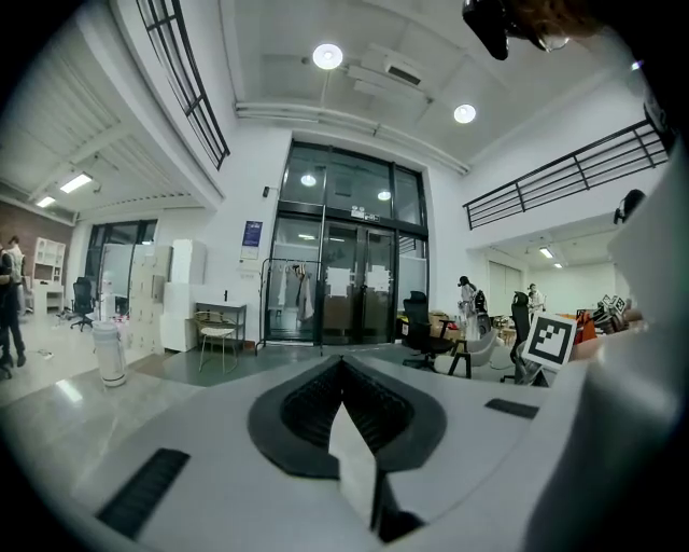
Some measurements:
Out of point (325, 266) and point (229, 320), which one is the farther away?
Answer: point (325, 266)
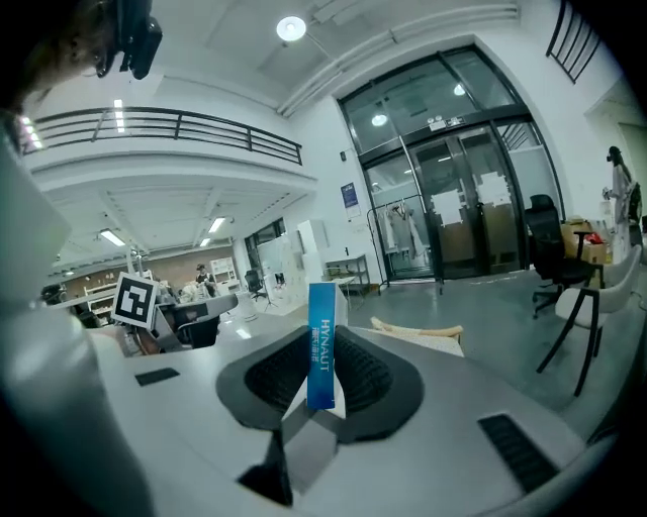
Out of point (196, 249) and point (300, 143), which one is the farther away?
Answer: point (196, 249)
